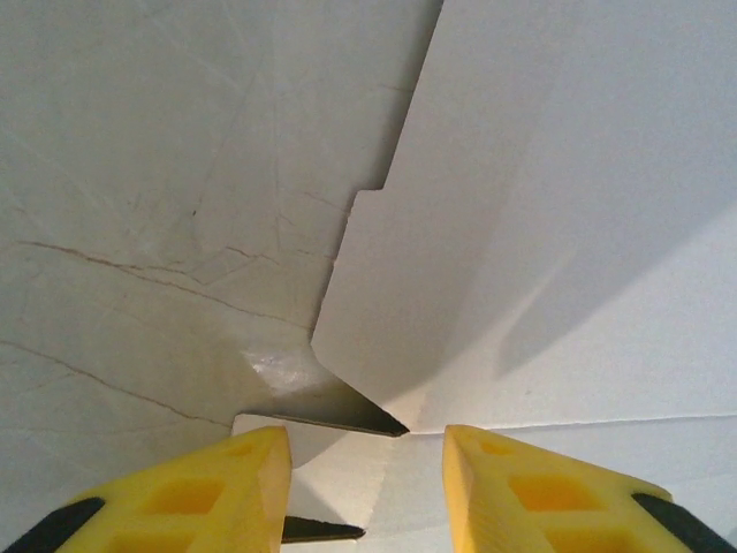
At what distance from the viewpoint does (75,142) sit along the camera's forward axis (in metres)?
0.060

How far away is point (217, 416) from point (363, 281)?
0.039 meters

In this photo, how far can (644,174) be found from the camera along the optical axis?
0.103 meters

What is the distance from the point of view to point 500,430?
4.89 inches

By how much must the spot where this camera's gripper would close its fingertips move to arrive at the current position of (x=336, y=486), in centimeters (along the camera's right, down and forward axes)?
(-0.7, 1.5, 1.6)

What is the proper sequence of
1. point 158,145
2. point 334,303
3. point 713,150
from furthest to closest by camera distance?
point 713,150 > point 334,303 > point 158,145

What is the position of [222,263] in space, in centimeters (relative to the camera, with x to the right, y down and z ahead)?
(-2.3, -0.2, 7.6)

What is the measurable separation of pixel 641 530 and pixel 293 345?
6.2 cm

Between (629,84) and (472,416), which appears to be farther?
(472,416)

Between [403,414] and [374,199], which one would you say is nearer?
[374,199]

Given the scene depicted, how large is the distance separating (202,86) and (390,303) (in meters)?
0.051

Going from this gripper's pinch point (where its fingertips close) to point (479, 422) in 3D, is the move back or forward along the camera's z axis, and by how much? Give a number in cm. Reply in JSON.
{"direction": "forward", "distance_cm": 2.6}

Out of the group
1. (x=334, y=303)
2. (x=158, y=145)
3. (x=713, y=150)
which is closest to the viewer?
(x=158, y=145)

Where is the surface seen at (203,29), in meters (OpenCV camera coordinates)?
(-0.022, -0.034, 0.061)

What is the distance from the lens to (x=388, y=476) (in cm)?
11.5

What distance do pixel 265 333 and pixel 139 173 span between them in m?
0.036

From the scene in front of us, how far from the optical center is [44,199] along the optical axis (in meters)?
0.062

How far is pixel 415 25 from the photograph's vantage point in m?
0.072

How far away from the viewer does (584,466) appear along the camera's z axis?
0.233 ft

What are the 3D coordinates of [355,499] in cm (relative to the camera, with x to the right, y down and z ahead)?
(-0.2, 5.6, 11.3)

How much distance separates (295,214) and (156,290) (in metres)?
0.026

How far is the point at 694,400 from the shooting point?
0.533 feet

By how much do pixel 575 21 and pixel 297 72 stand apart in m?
0.052

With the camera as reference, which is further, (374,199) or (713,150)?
(713,150)

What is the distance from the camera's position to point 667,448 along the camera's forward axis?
17.1 centimetres

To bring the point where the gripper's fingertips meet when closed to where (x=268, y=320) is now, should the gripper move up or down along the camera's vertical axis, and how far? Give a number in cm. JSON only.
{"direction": "up", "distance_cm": 2.7}

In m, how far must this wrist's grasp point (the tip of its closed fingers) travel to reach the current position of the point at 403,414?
0.016
